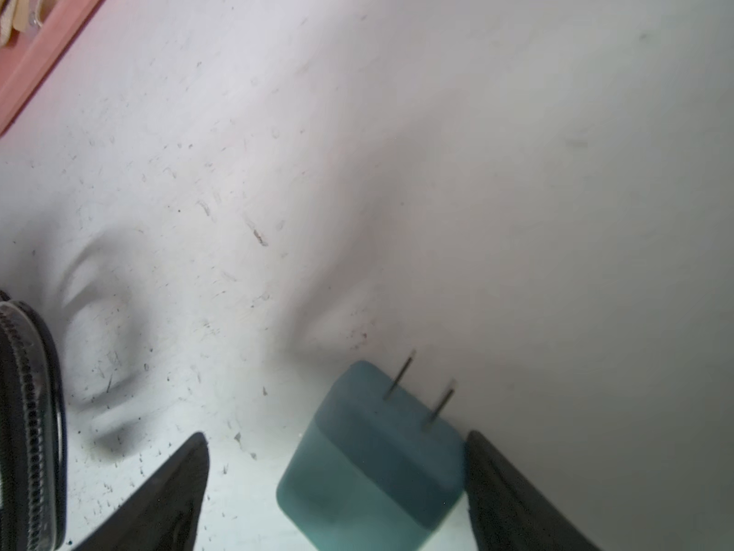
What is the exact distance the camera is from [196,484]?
8.4cm

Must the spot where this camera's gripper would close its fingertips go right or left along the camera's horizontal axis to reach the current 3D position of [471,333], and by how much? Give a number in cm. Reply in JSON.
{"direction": "right", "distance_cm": 4.1}

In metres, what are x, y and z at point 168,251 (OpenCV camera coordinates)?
(-0.093, -0.010, 0.134)

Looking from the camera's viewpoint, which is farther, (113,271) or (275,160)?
(113,271)

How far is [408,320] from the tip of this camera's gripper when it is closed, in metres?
0.04

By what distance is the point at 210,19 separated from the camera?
12.0 centimetres

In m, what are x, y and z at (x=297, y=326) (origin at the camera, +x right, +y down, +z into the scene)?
(-0.027, 0.018, 0.117)

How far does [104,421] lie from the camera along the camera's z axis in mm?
155

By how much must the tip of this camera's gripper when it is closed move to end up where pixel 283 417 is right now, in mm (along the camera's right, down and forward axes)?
(-24, 3, 26)

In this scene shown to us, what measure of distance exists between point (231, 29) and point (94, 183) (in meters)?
0.10

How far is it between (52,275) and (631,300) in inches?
10.42

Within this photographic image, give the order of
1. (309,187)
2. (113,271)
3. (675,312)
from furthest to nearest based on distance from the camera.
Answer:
(113,271)
(309,187)
(675,312)

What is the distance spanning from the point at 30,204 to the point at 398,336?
231 millimetres

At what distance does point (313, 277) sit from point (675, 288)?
0.10 meters

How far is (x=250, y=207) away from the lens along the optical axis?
120 mm

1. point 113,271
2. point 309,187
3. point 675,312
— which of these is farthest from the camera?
point 113,271

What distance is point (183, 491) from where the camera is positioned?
7.6 cm

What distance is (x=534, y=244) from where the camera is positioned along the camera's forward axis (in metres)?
0.09

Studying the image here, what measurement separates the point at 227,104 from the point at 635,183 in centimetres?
13.6

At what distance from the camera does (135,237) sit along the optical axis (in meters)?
0.14

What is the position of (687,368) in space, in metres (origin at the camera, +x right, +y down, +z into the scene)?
(0.079, 0.021, 0.086)

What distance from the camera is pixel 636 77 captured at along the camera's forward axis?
8.5 centimetres

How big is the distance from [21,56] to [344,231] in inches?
8.78

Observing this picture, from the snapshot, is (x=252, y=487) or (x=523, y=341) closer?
(x=523, y=341)

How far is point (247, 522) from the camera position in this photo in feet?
0.42

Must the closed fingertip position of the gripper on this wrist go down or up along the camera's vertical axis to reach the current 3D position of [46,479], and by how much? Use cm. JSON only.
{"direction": "down", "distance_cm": 1.8}

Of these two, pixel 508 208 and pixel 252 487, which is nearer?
pixel 508 208
